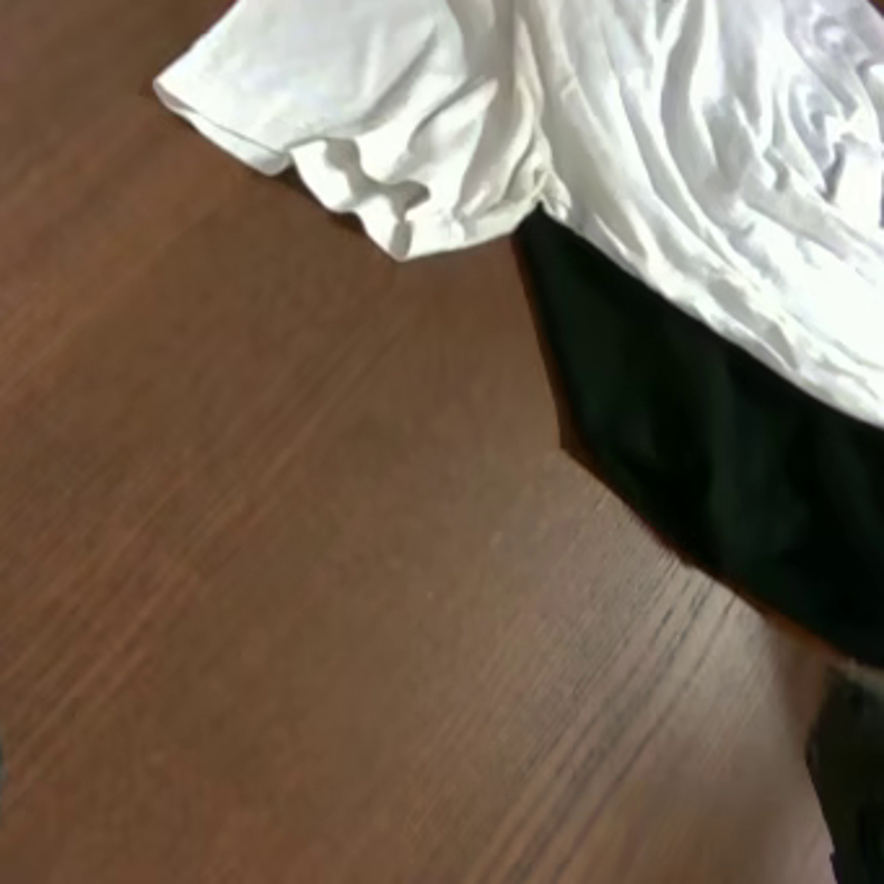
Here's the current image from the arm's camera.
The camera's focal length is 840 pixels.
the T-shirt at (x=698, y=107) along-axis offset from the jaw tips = 347 millimeters
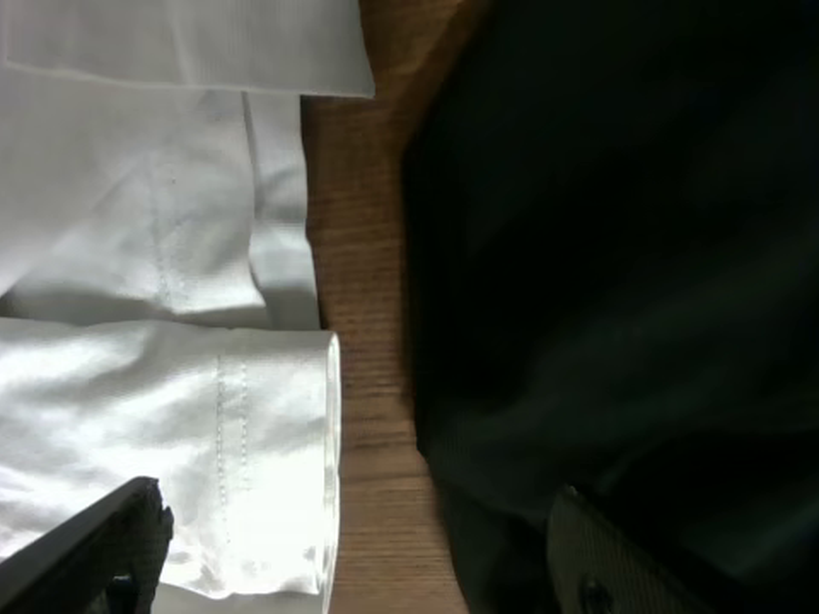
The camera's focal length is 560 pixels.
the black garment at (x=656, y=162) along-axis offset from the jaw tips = 36 millimeters
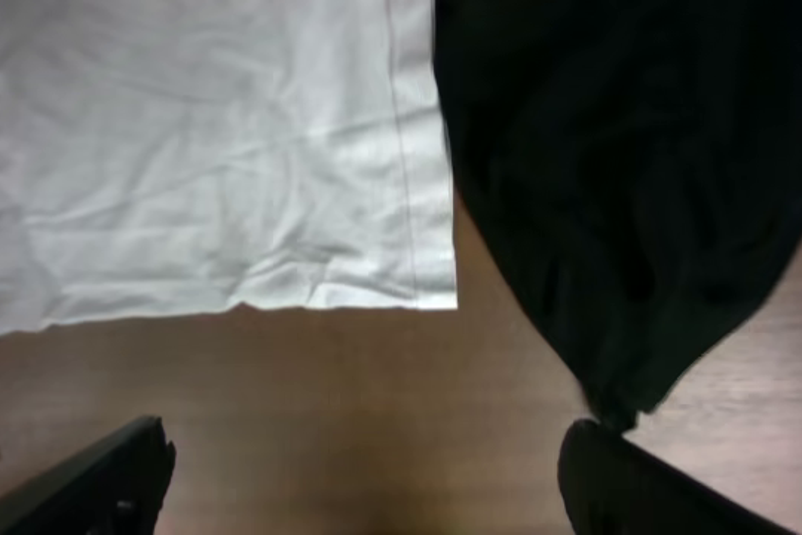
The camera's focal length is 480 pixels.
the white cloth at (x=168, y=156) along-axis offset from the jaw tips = 240 millimeters
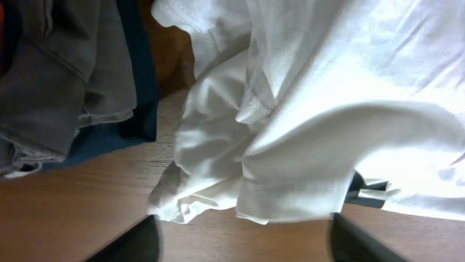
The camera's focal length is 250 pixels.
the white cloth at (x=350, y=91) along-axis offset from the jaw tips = 46 millimeters
